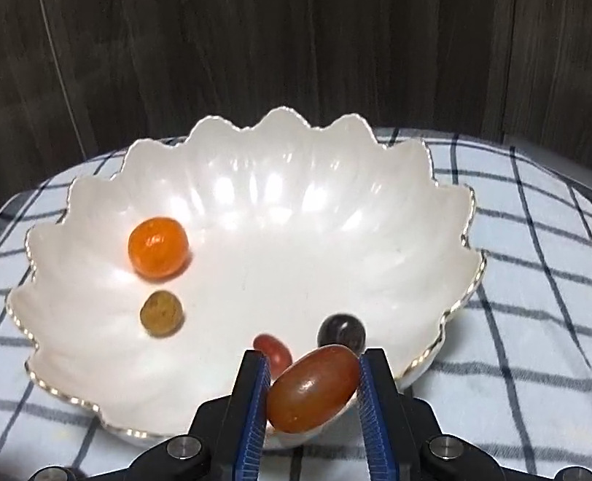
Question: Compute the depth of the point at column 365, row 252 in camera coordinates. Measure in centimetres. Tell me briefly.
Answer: Roughly 31.5 cm from the viewpoint.

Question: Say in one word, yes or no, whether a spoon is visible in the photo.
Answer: No

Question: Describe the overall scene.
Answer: A gripper with black and blue fingers holds a reddish-brown oval fruit near the front edge of a white scalloped bowl with a gold rim. Several small round or oval items, including an orange one and a dark one, sit in the bowl. The bowl rests on a white cloth with a dark grid pattern, in front of a dark wood-look panel.

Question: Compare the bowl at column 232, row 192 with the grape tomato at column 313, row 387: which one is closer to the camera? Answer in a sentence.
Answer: The grape tomato is the nearer one.

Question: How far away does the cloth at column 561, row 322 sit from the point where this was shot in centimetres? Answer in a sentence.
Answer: The depth is 24.8 cm.

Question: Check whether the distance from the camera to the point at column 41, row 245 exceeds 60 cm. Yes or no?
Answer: no

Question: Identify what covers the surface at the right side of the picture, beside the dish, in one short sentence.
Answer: It is a white cloth with dark checked lines.

